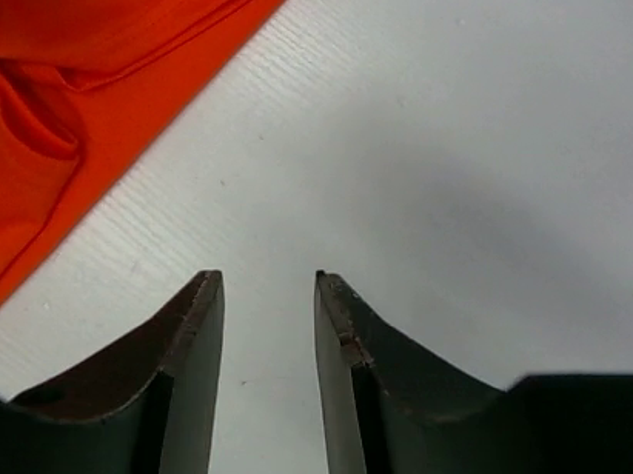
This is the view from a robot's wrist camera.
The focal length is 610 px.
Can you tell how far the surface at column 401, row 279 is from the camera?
26.5 cm

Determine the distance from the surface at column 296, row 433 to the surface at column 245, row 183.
11.6 cm

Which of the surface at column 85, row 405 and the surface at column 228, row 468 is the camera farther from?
the surface at column 228, row 468

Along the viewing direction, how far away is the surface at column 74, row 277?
26.6 cm

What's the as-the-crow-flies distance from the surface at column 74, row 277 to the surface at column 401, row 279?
14.4 cm

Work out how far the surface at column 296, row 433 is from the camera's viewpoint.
28.1 cm

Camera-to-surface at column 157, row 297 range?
26.8 cm

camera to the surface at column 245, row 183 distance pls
25.7 cm

